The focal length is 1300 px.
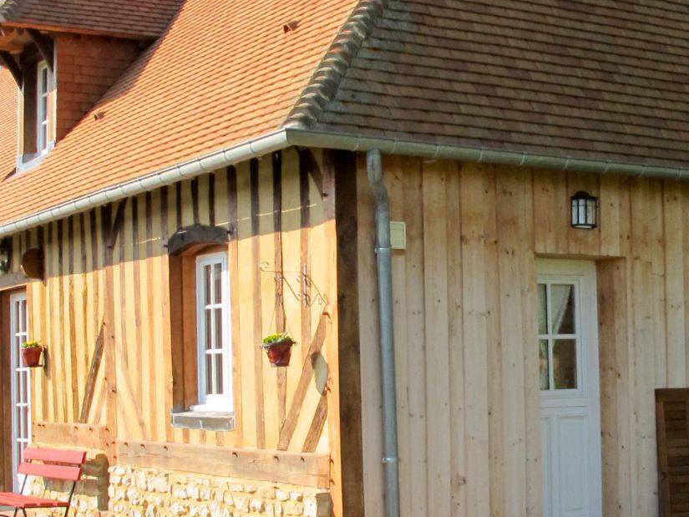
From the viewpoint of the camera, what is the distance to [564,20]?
32.8ft

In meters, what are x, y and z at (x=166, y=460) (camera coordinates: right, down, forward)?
(-1.40, 1.60, 10.30)

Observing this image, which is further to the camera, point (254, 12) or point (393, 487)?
point (254, 12)

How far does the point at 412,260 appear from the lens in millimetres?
8459

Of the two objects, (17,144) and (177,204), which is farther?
(17,144)

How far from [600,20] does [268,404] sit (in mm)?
4053

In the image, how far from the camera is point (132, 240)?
1093 centimetres

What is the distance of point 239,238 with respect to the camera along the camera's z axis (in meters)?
9.33

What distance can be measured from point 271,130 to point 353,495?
233cm

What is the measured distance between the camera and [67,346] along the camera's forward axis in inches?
479

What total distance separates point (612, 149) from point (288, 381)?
2796 millimetres

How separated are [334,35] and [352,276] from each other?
1.80 m

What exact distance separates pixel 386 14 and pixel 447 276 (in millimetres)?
1890

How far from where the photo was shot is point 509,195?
8930 mm

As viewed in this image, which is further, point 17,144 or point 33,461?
point 17,144

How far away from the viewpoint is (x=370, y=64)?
8.60 m

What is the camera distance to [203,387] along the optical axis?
33.6ft

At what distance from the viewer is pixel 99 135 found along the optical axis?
12155mm

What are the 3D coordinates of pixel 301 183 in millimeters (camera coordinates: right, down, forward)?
(-275, -490, 8610)

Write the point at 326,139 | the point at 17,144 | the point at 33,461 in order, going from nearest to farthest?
the point at 326,139, the point at 33,461, the point at 17,144

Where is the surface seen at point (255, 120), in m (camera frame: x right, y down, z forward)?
(-0.59, -0.92, 8.87)

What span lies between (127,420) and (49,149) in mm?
3583

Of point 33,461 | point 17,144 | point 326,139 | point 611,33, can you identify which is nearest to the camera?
point 326,139
